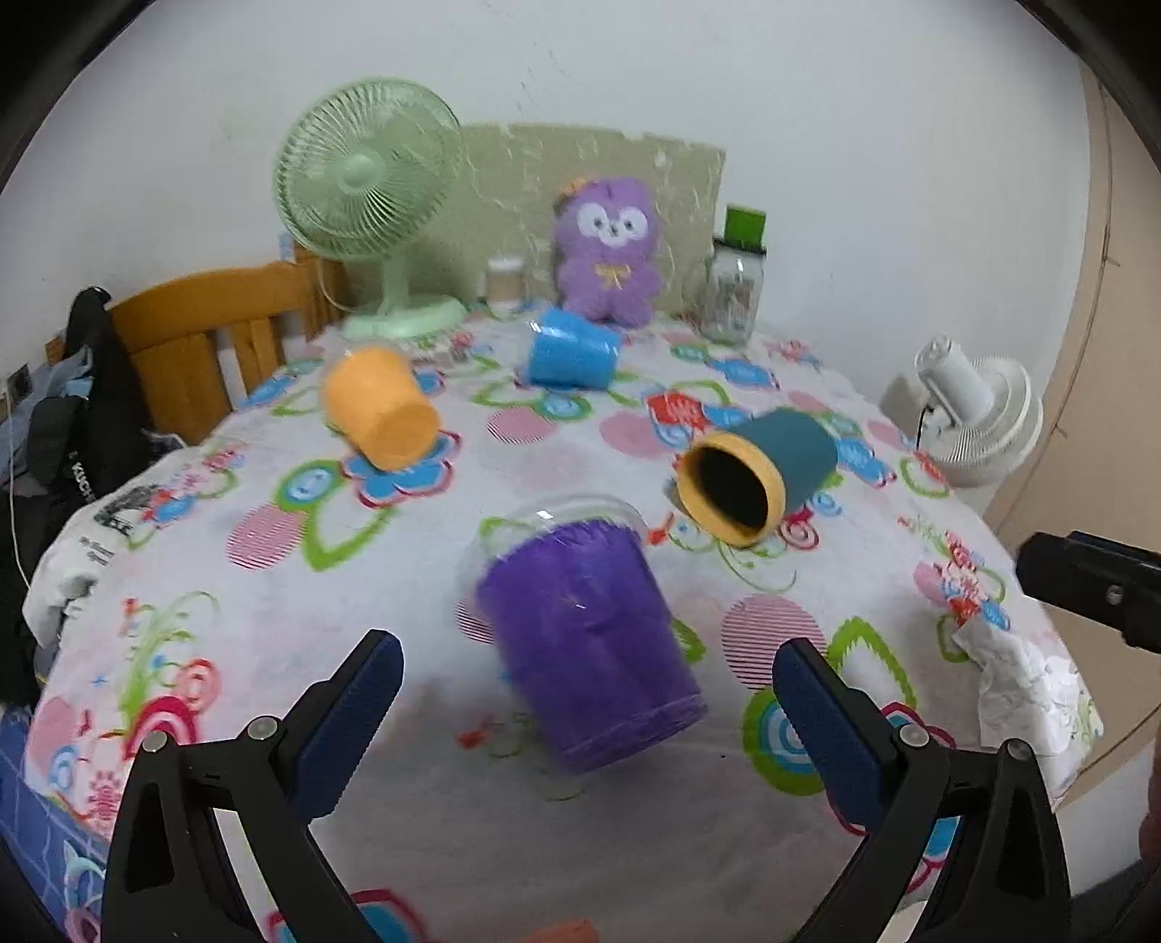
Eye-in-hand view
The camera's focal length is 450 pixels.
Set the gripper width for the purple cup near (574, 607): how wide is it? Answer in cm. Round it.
6 cm
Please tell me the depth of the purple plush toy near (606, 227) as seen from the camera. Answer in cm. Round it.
49 cm
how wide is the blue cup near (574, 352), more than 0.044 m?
yes
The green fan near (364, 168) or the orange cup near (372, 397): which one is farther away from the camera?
the green fan
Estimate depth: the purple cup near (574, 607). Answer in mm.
129 mm
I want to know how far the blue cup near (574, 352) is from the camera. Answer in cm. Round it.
35 cm
